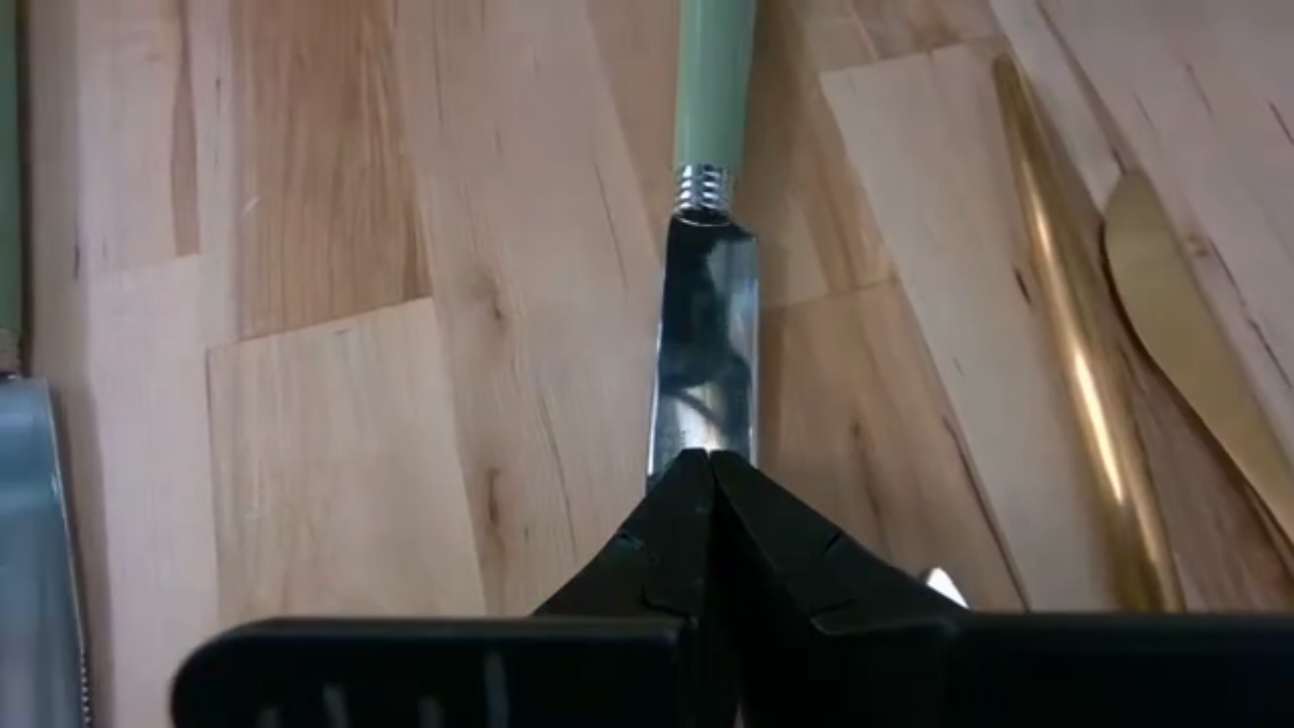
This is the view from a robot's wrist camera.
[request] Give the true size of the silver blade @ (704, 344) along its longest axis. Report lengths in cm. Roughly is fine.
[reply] 4 centimetres
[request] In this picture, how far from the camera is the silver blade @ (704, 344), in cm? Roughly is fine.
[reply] 11 centimetres
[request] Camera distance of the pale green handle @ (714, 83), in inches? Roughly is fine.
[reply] 5 inches
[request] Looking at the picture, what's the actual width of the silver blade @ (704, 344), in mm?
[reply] 16 millimetres
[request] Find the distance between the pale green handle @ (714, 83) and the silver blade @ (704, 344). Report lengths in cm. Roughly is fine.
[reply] 5 centimetres
